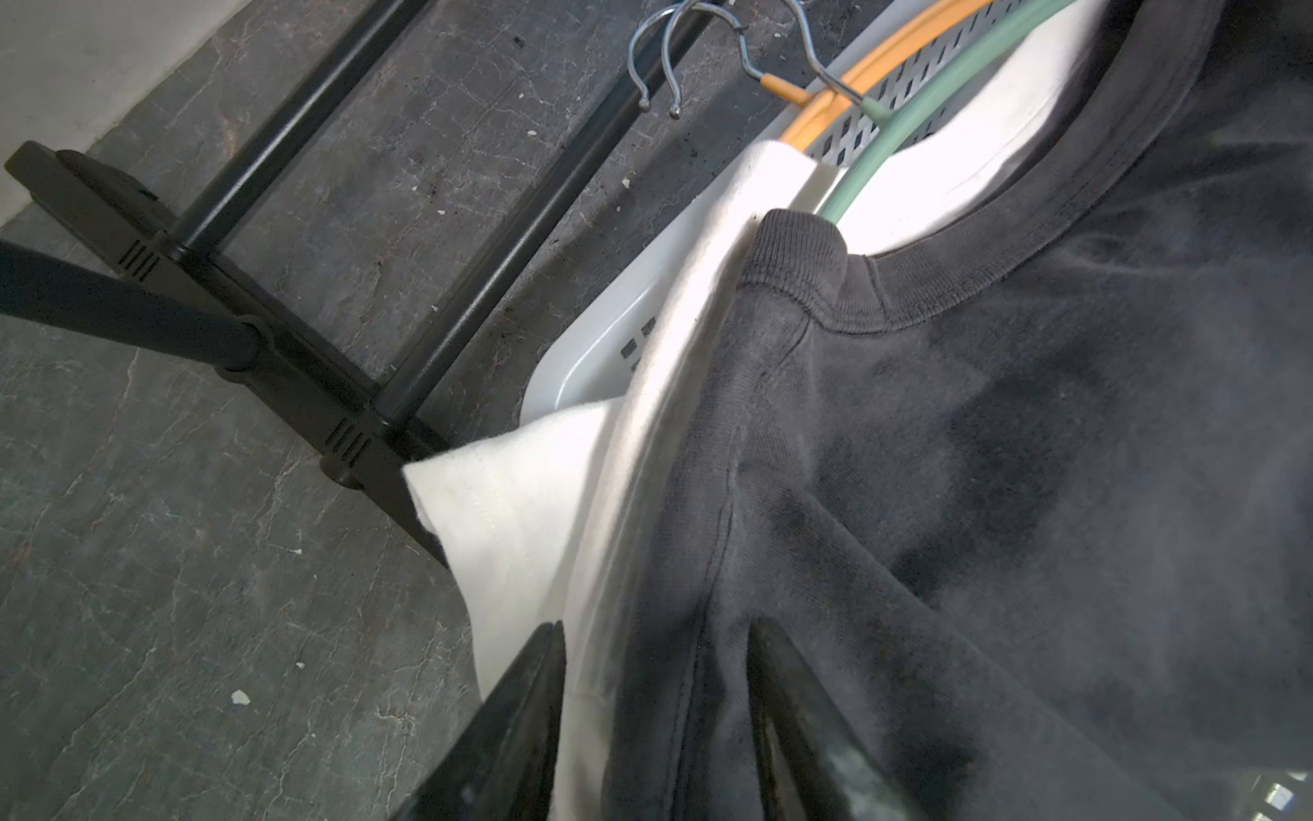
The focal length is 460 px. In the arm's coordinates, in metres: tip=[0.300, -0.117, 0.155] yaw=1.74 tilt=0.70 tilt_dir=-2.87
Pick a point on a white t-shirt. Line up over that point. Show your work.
White t-shirt: pixel (525, 498)
Going straight down, the gripper lands at: (657, 645)
Error right in the picture: about -0.039 m
Error up in the picture: about 0.030 m
Picture right, in the arm's axes = (cos(yaw), sin(yaw)) = (cos(1.74), sin(1.74)) = (-0.168, 0.986)
Picture up, in the arm's axes = (-sin(yaw), cos(yaw)) = (-0.986, -0.168)
Move = error right * picture right + error up * picture up = -0.039 * (-0.168, 0.986) + 0.030 * (-0.986, -0.168) = (-0.023, -0.043) m
Target = tip + move = (0.300, -0.117) + (-0.023, -0.043) = (0.277, -0.160) m
Length of the move = sqrt((-0.023)^2 + (-0.043)^2) = 0.049 m
Lined up before moving (within 0.02 m)? 0.049 >= 0.02, so no
